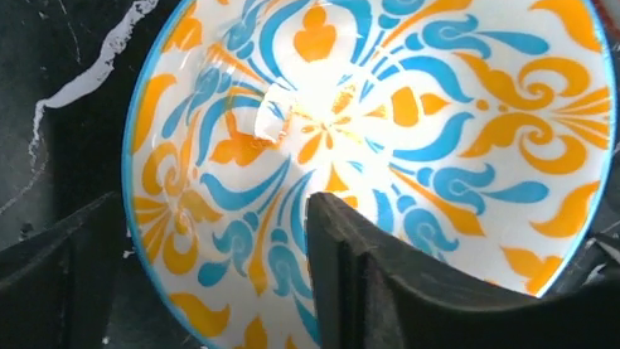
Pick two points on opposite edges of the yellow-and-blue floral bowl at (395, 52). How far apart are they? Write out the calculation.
Real size ≈ 11.8 cm
Opposite edges: (130, 224), (601, 28)
Apparent size = √((601 − 130)² + (224 − 28)²) = 510 px
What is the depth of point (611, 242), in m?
0.203
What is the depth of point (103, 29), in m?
0.148
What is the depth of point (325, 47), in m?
0.149
